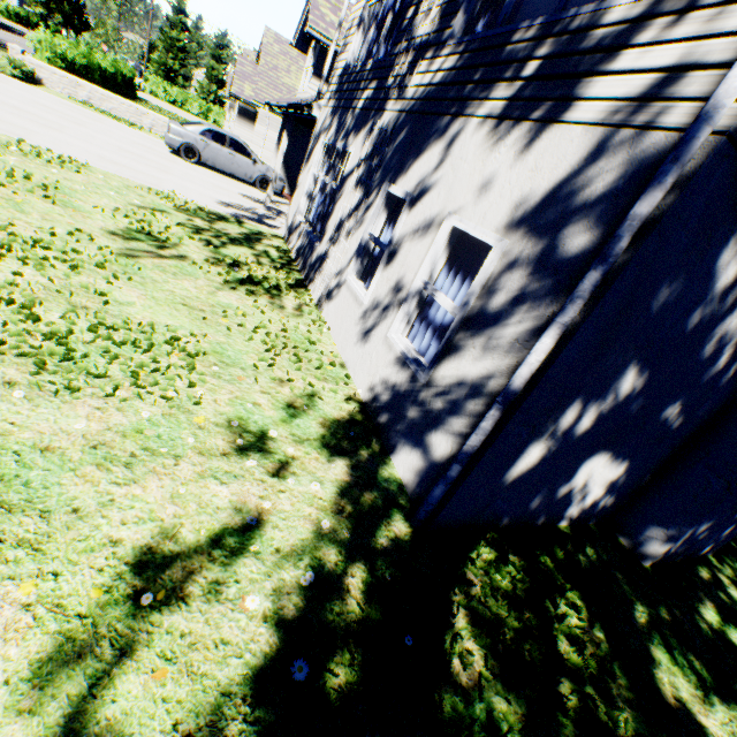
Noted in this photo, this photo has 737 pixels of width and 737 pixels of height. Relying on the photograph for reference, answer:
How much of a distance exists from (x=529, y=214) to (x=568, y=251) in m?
0.59

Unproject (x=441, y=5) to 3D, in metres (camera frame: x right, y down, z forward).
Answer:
(1.00, -4.96, 5.03)

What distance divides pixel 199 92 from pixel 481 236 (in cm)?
7056

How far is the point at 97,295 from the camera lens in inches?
178

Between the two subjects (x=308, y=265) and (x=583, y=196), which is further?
(x=308, y=265)

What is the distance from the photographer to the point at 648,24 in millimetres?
2520

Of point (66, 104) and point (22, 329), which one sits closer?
point (22, 329)

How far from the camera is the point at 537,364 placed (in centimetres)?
271

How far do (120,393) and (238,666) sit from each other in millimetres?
2431

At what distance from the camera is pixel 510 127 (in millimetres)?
3506

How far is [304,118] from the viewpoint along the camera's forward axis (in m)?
12.1

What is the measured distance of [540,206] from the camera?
3039mm

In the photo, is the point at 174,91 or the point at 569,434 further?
the point at 174,91

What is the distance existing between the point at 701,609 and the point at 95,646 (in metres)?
5.97

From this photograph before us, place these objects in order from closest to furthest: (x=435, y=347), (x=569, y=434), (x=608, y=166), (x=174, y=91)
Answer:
(x=608, y=166)
(x=569, y=434)
(x=435, y=347)
(x=174, y=91)

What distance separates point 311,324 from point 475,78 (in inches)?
161

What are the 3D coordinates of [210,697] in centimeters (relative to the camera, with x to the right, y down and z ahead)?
(-83, 171, 192)

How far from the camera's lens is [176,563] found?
239 cm

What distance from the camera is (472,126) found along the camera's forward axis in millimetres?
4016

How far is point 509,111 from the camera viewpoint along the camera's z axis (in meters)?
3.56

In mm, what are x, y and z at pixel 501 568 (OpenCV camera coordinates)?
(1250, 1878, 3463)

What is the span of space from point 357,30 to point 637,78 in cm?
829

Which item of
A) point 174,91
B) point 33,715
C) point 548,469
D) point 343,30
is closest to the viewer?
point 33,715
